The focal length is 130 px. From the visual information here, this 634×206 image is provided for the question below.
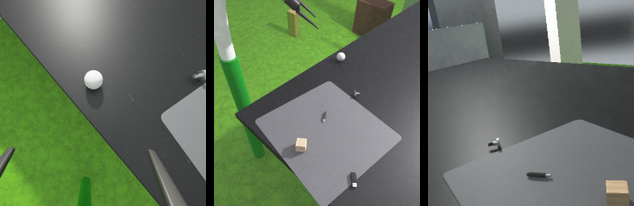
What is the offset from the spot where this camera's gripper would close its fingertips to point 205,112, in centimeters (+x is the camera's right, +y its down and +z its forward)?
(26.6, -1.6, 23.0)

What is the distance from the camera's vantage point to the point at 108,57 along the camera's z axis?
13.51 inches

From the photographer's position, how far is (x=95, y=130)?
120.0 cm

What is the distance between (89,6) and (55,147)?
1080 millimetres

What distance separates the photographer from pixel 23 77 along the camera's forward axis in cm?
122.1

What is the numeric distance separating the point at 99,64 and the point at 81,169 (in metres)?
1.051

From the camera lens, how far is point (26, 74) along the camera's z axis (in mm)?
1229

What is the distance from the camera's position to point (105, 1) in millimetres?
374

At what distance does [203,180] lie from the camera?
0.311 m

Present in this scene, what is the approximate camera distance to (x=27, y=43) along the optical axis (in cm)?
32.8

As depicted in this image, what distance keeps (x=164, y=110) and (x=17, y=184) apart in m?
1.300

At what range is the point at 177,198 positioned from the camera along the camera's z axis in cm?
8.4

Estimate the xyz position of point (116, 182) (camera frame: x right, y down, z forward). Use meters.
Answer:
(0.108, 0.673, 1.140)

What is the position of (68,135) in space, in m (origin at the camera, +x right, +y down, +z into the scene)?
(-0.307, 0.294, 1.168)

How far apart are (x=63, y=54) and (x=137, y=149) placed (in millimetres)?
291

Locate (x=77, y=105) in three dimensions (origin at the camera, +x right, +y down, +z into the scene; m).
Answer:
(-0.061, 0.007, 0.312)

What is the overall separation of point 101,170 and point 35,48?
3.604ft

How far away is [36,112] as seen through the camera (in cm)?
117.5

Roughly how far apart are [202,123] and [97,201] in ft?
3.671
